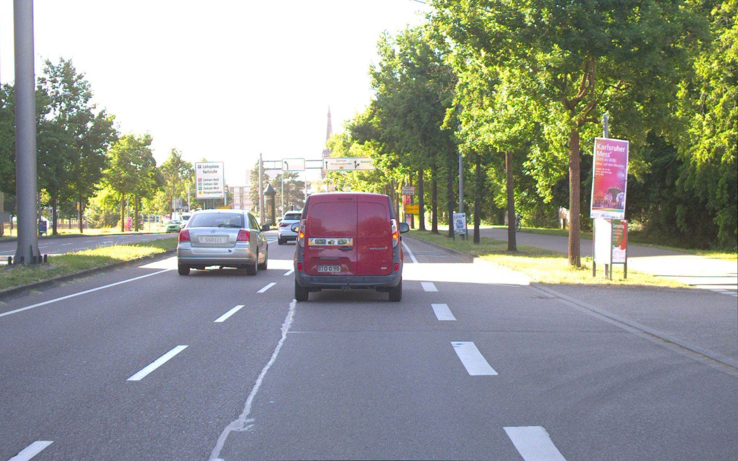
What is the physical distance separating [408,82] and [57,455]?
6025 centimetres

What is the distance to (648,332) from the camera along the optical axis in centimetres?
1647

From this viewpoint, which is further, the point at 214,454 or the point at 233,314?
the point at 233,314

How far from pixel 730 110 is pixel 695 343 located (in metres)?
26.6

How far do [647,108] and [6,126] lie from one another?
55968mm

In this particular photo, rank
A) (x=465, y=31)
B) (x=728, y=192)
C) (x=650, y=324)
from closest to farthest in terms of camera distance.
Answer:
1. (x=650, y=324)
2. (x=465, y=31)
3. (x=728, y=192)

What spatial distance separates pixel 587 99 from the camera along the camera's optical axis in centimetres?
2924

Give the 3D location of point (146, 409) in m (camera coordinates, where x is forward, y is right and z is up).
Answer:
(9.92, -1.66, -1.38)

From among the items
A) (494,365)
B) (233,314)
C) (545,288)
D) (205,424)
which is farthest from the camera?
(545,288)

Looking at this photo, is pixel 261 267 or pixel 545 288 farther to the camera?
pixel 261 267

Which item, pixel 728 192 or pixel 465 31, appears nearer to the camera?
pixel 465 31

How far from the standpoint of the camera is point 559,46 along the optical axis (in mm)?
26761

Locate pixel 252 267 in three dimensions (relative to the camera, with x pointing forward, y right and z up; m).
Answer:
(28.59, -2.47, -0.90)

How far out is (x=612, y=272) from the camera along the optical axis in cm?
2869

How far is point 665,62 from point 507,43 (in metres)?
3.81

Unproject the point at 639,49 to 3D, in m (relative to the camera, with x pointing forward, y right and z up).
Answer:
(26.26, 5.45, 3.49)

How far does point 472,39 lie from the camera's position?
93.5ft

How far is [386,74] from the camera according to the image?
7893 cm

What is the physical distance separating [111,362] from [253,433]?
425 centimetres

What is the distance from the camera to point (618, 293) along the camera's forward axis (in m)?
23.1

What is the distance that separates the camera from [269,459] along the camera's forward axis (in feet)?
26.7

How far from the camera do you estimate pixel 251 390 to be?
11102 millimetres

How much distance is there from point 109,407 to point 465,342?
5.80 m
